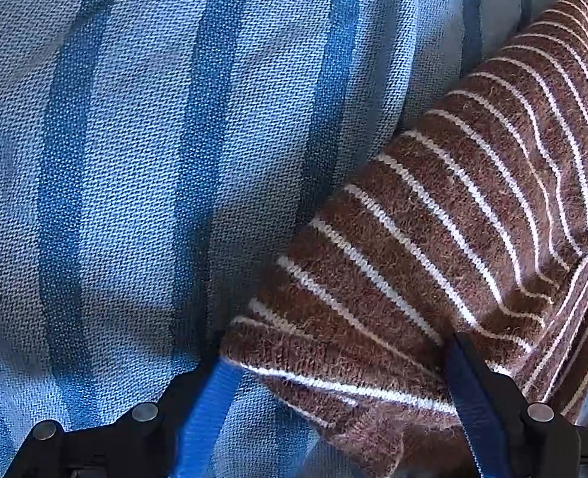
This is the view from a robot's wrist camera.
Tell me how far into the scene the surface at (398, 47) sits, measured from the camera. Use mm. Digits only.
120
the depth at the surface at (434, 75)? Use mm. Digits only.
130
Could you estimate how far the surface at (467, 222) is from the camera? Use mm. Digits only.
110
